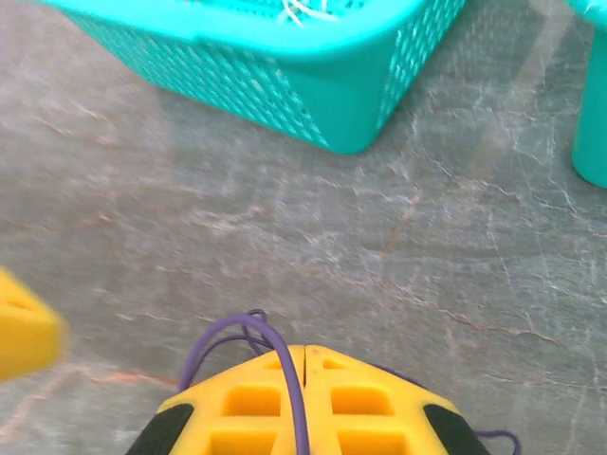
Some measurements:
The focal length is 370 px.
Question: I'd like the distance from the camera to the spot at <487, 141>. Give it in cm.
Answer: 19.8cm

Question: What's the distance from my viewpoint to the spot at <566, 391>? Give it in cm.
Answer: 14.0cm

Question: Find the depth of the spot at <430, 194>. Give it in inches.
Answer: 7.5in

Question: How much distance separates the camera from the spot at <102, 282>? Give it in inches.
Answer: 8.3in

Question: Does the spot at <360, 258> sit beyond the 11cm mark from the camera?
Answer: yes

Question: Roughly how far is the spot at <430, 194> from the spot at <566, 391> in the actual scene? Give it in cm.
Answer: 10.0cm

